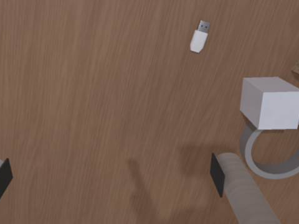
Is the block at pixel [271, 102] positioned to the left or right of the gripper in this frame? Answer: right
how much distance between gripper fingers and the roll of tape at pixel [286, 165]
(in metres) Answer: approximately 0.360 metres
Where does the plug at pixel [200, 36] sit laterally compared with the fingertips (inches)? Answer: 3.6 inches to the right
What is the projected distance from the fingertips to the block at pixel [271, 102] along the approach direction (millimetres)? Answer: approximately 188 millimetres
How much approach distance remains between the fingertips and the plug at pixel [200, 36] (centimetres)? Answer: approximately 24.7 centimetres
